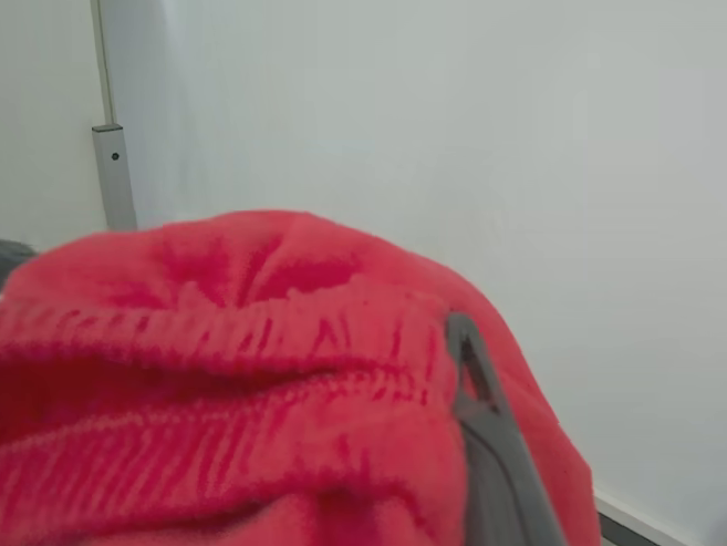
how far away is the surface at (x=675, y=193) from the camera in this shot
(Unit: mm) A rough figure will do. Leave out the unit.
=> 405
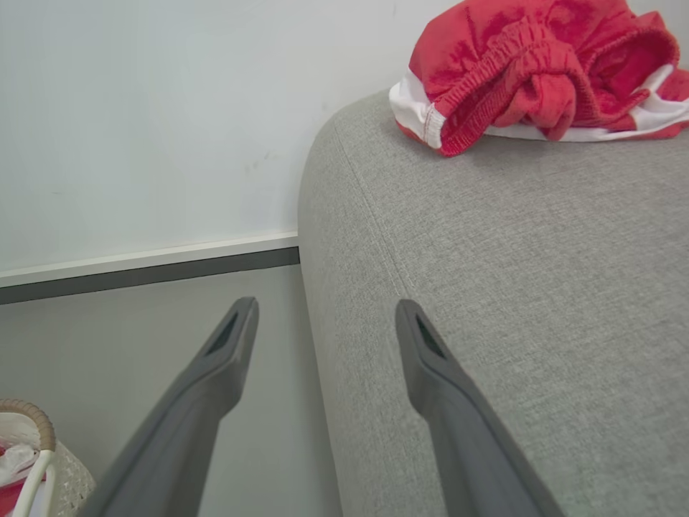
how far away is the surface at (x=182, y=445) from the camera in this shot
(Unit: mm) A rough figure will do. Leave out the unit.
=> 61
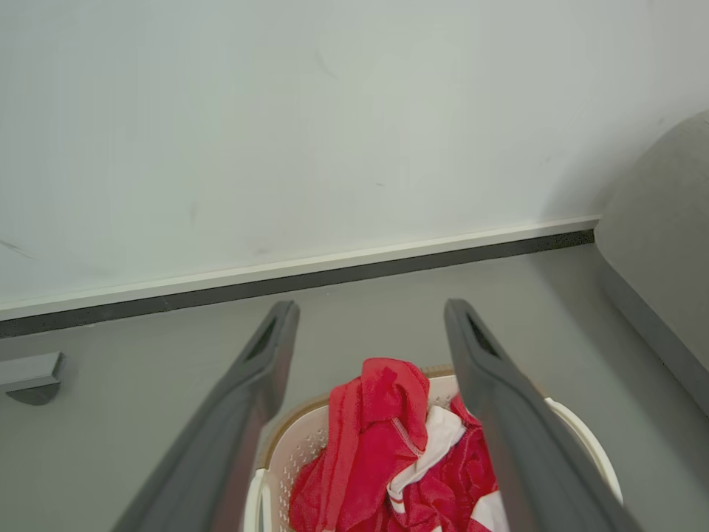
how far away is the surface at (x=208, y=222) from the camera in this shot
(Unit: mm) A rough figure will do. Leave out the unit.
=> 560
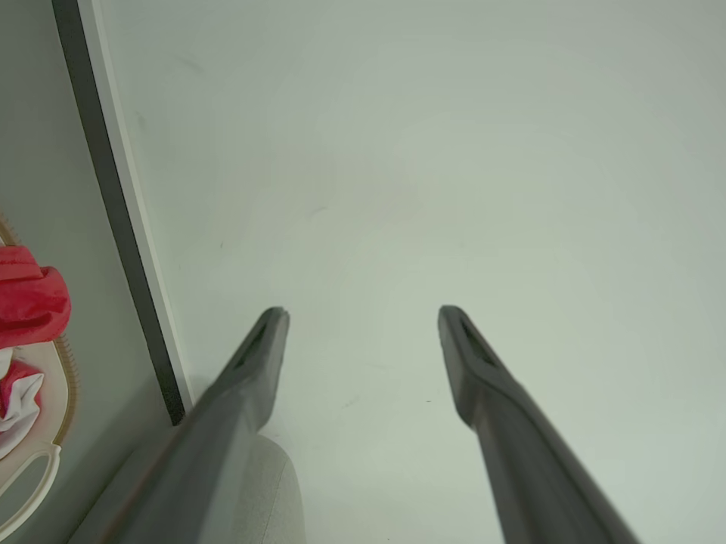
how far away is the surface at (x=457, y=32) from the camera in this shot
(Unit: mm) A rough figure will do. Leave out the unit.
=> 496
